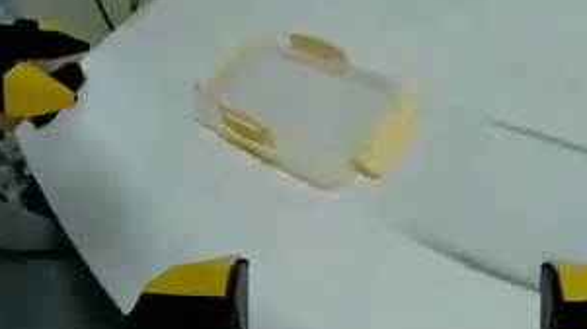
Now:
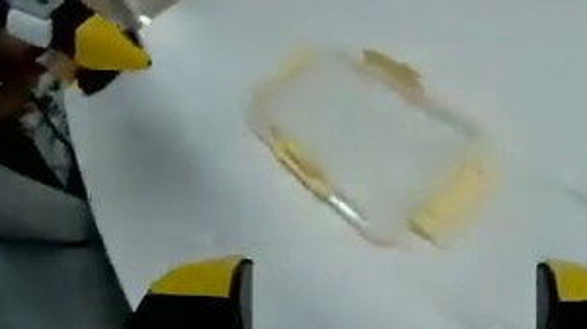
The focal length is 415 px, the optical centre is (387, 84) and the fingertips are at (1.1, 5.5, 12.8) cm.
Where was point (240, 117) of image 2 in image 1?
[188, 112]
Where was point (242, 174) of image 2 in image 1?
[196, 157]
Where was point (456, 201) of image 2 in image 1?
[390, 143]
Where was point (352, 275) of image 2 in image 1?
[309, 219]
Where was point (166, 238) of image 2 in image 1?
[135, 226]
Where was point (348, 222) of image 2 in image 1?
[297, 177]
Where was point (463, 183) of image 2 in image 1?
[394, 129]
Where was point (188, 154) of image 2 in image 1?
[144, 152]
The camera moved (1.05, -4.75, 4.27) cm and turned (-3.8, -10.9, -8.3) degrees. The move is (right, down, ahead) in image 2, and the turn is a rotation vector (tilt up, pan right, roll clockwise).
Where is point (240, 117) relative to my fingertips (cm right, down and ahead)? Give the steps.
Same point in image 1: (188, 112)
Lens distortion: significant, but it mostly cancels in the depth
Corrected for the turn = (188, 112) rotated by (3.8, 10.9, 8.3) degrees = (278, 62)
Parallax in y = 62 − 117 = -55 px
Pixels from centre = 62 − 84 = -22 px
Depth = (focal length × move down − pixels from centre × move ahead) ÷ parallax = (415 × (-4.75) − (-22) × 4.27) ÷ (-55) = (-1971.25 − (-93.94)) ÷ (-55) = -1877.31 ÷ (-55) = 34.1 cm
Right of the camera ≈ -12.7 cm
Down from the camera ≈ 2.9 cm
From the fingertips = (right, down, depth) − fingertips = (-12.7, 2.9, 34.1) − (1.1, 5.5, 12.8) = (-13.8, -2.6, 21.3) cm
Between the fingers? no
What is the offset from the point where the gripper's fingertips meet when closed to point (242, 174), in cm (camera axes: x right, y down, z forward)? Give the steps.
Same point in image 1: (196, 157)
Lens distortion: significant, but it mostly cancels in the depth
Corrected for the turn = (196, 157) rotated by (3.8, 10.9, 8.3) degrees = (280, 104)
Parallax in y = 104 − 174 = -70 px
Pixels from centre = 104 − 84 = 20 px
Depth = (focal length × move down − pixels from centre × move ahead) ÷ parallax = (415 × (-4.75) − 20 × 4.27) ÷ (-70) = (-1971.25 − 85.4) ÷ (-70) = -2056.65 ÷ (-70) = 29.4 cm
Right of the camera ≈ -10.9 cm
Down from the camera ≈ 6.8 cm
From the fingertips = (right, down, depth) − fingertips = (-10.9, 6.8, 29.4) − (1.1, 5.5, 12.8) = (-12.0, 1.3, 16.6) cm
Between the fingers? no
